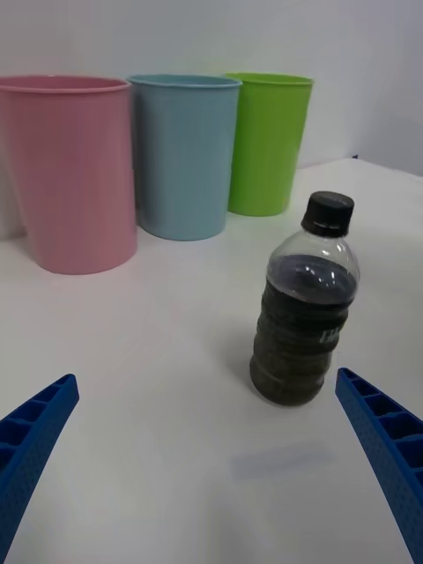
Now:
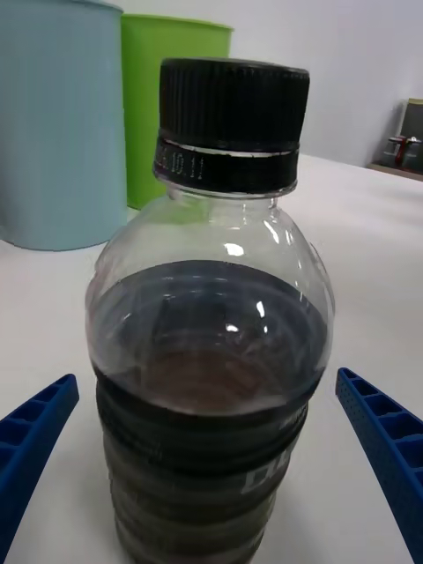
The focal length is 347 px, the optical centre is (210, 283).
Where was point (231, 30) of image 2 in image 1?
[312, 84]
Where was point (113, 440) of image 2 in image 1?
[271, 316]
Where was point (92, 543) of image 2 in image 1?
[237, 381]
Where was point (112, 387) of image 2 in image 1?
[277, 294]
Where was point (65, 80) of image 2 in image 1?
[205, 134]
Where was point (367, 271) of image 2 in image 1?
[402, 267]
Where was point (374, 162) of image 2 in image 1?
out of view
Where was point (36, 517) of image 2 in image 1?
[209, 369]
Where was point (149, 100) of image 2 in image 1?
[249, 136]
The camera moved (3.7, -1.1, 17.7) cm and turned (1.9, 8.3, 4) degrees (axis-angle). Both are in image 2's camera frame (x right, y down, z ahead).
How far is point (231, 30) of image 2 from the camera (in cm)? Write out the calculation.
In image 1: (312, 84)
Lens distortion: small
Without the rotation = (312, 84) rotated by (-1.9, -8.3, -4) degrees = (245, 100)
Shift in y = 100 - 30 = 70 px
Pixels from centre = 100 - 283 = -183 px
Depth = (focal length * move down - pixels from centre * move ahead) / shift = (347 * (-1.1) - (-183) * 17.7) / 70 = (-381.7 - (-3239.1)) / 70 = 2857.4 / 70 = 40.8 cm
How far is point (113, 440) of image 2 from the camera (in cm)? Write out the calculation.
In image 1: (271, 316)
Lens distortion: small
Without the rotation = (271, 316) rotated by (-1.9, -8.3, -4) degrees = (223, 325)
Shift in y = 325 - 440 = -115 px
Pixels from centre = 325 - 283 = 42 px
Depth = (focal length * move down - pixels from centre * move ahead) / shift = (347 * (-1.1) - 42 * 17.7) / (-115) = (-381.7 - 743.4) / (-115) = -1125.1 / (-115) = 9.8 cm
